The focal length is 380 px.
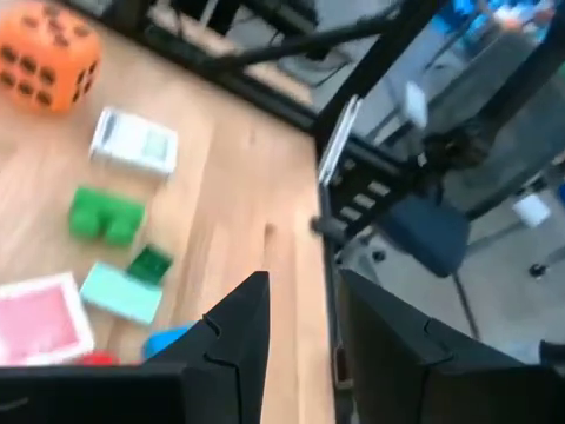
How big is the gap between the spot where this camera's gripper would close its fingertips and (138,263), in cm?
26.6

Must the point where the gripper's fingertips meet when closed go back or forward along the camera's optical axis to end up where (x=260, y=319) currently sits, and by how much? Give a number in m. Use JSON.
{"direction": "back", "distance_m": 0.030}

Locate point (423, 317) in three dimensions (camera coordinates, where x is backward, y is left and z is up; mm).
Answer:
(-75, -27, -21)

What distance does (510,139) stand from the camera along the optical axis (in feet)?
4.601

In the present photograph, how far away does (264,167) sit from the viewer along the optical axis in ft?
1.855

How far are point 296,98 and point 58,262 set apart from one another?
51.4 cm

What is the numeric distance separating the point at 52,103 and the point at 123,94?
116 millimetres

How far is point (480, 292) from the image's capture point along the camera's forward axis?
96.91 inches

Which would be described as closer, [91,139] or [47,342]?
[47,342]

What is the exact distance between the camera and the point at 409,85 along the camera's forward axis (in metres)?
1.395

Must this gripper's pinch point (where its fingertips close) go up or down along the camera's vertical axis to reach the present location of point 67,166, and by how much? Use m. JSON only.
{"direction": "up", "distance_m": 0.067}

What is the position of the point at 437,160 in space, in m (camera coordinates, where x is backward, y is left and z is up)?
(-0.755, -0.300, 0.099)

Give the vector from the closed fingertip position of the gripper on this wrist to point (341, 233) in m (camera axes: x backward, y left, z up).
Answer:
(-0.450, -0.080, -0.012)

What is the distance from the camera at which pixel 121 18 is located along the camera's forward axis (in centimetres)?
54.9

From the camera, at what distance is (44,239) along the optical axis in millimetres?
322

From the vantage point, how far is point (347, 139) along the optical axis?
744 millimetres

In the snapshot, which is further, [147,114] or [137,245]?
[147,114]

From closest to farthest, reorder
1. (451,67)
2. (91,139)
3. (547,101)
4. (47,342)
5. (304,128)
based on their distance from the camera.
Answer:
(47,342) < (91,139) < (304,128) < (547,101) < (451,67)

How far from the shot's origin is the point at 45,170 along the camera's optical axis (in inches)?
14.29

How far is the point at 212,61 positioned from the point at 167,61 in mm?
70

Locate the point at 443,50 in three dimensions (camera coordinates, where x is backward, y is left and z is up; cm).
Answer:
(-504.5, -208.0, 210.4)

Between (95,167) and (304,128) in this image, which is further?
(304,128)

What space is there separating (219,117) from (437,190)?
473mm

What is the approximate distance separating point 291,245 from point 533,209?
3.751 ft

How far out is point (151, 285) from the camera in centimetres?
33.7

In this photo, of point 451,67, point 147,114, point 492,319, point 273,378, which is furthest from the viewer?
point 451,67

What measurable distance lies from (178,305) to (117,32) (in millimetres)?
439
